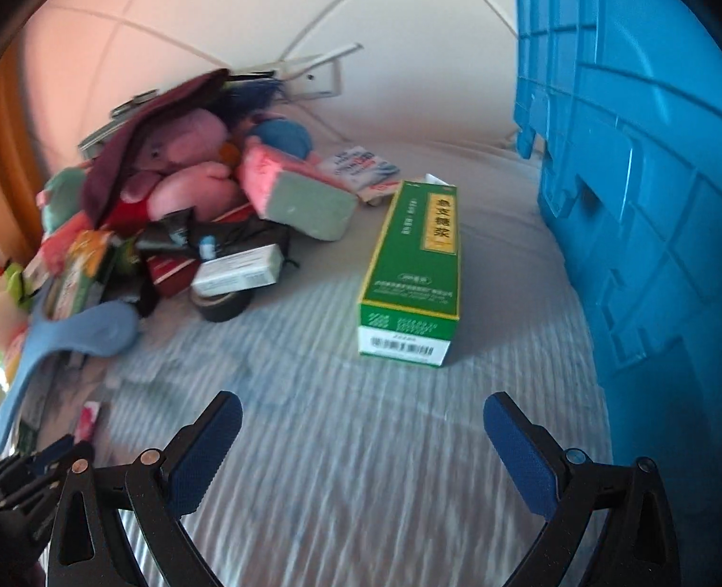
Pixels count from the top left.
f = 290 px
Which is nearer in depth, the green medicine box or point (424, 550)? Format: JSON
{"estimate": "point (424, 550)"}
